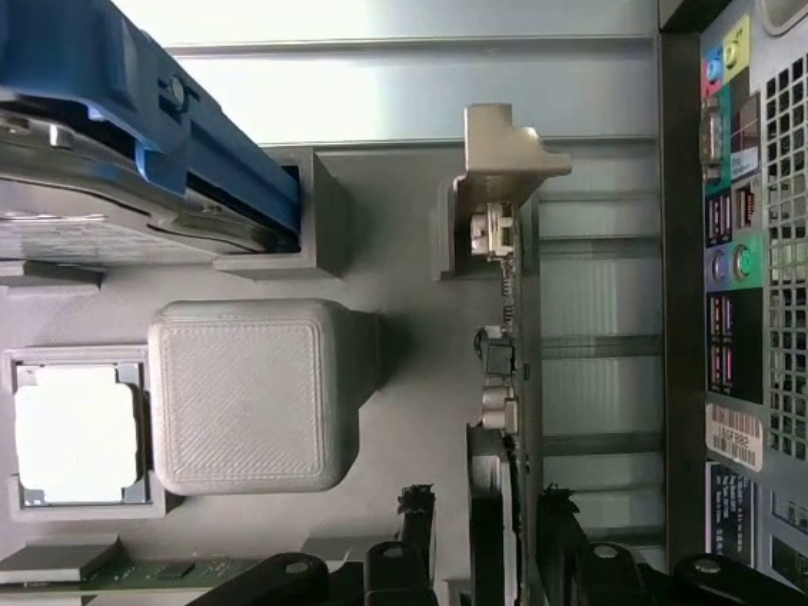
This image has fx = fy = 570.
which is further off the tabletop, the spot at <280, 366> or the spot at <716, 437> the spot at <280, 366>
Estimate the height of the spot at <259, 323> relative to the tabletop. 5.6 in
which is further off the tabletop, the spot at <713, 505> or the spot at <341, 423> the spot at <341, 423>
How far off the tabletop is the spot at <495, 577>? 3.0 in
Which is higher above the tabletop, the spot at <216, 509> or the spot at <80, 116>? the spot at <80, 116>
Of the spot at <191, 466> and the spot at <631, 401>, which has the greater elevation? the spot at <191, 466>
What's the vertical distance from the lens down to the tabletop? 8.7 in
